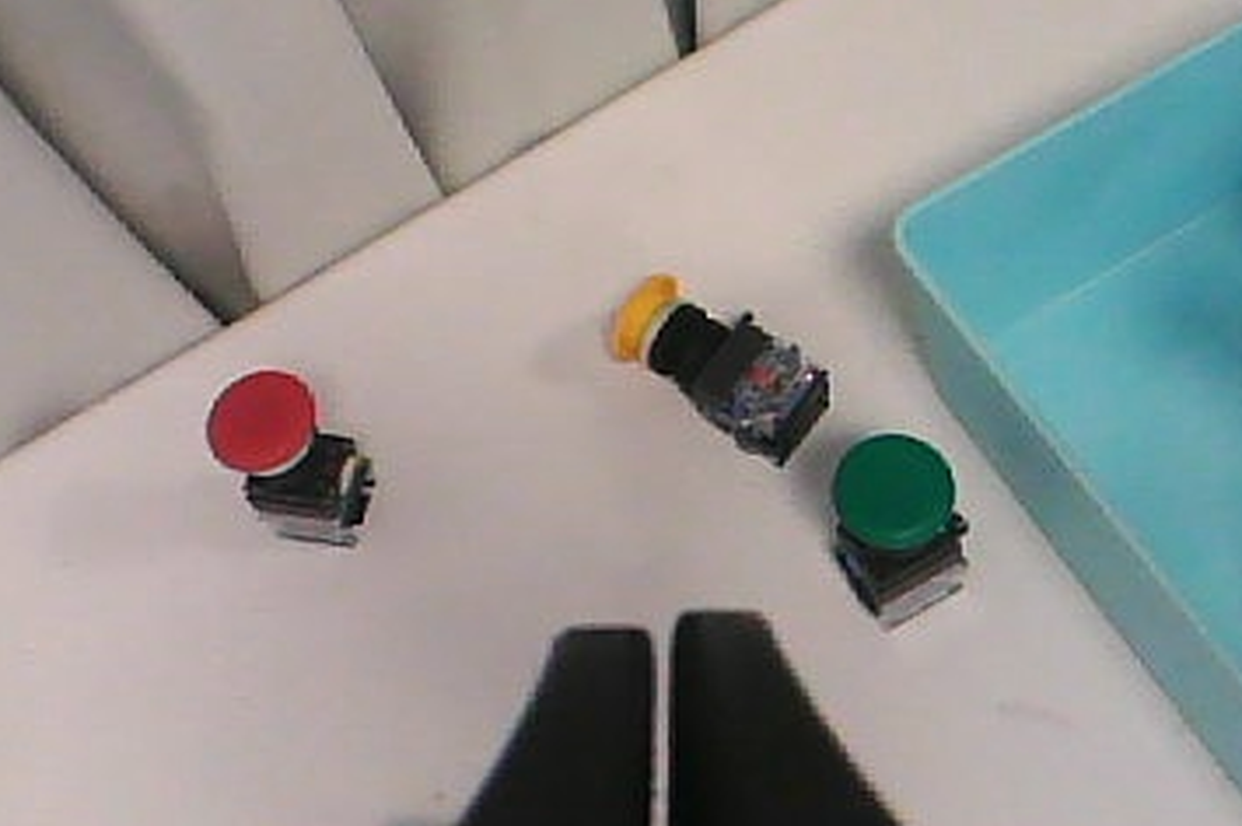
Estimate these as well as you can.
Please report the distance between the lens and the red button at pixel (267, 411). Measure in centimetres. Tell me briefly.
About 58.1 centimeters.
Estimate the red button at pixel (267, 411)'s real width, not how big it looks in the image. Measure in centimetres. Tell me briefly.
About 3.7 centimeters across.
